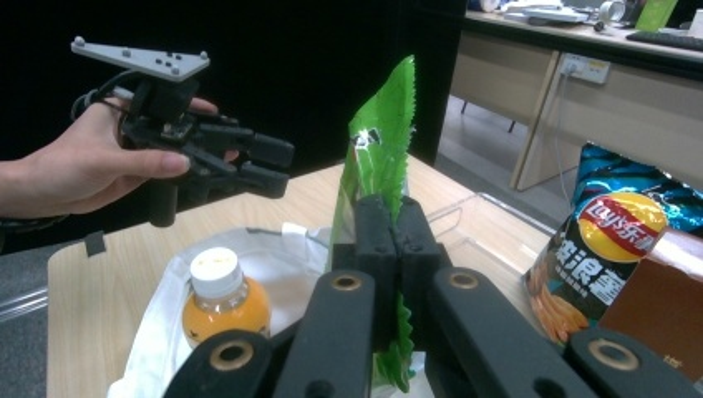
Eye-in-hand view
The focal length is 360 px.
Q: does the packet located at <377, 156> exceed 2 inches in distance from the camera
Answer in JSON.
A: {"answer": true}
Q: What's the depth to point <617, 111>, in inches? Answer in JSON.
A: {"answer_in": 52.3}
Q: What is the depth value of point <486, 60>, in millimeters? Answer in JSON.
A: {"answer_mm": 1681}
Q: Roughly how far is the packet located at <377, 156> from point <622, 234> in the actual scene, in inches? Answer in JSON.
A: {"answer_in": 10.2}
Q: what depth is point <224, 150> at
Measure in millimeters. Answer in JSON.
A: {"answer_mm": 341}
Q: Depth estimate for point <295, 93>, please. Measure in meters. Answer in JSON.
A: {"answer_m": 1.362}
